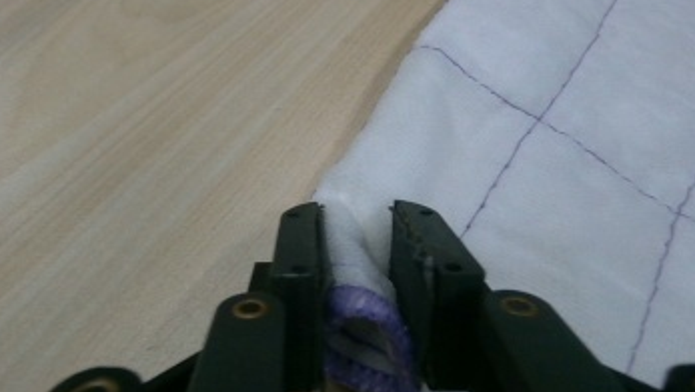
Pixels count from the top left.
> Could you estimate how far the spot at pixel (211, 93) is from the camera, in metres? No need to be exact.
0.14 metres
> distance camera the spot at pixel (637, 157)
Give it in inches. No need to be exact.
5 inches
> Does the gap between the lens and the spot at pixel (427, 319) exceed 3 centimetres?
yes
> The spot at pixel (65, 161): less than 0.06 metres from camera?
no
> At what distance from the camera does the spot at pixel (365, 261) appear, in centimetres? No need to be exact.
9 centimetres
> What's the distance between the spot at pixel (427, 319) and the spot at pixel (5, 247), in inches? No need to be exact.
4 inches
